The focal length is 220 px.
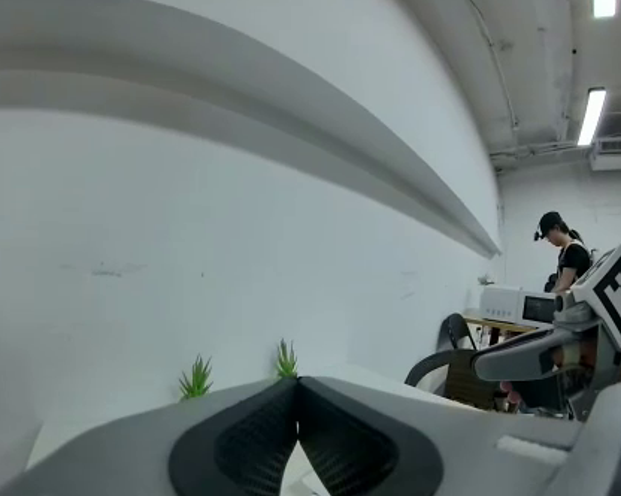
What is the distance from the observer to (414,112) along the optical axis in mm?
804

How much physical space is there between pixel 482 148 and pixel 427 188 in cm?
248.5

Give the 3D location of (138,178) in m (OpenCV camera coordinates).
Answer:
(-0.314, -0.135, 0.346)

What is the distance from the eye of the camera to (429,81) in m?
1.08

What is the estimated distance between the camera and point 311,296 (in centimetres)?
60.1

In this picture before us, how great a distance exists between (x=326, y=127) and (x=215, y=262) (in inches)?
20.10

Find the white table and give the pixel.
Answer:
(51,435)

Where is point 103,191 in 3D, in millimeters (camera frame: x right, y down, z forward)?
(-359, -107, 304)

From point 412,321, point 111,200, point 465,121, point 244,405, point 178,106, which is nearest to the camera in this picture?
point 244,405

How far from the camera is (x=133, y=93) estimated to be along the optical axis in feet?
1.09

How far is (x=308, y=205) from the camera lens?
617 millimetres

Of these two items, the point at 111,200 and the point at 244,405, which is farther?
the point at 111,200

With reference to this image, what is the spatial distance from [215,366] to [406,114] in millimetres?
982

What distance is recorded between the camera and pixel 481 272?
2521 millimetres

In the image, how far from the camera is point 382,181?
2.931 feet

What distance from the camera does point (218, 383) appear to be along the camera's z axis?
41.4 centimetres

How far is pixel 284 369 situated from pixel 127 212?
0.47m

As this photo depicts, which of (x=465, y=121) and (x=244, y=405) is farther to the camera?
(x=465, y=121)
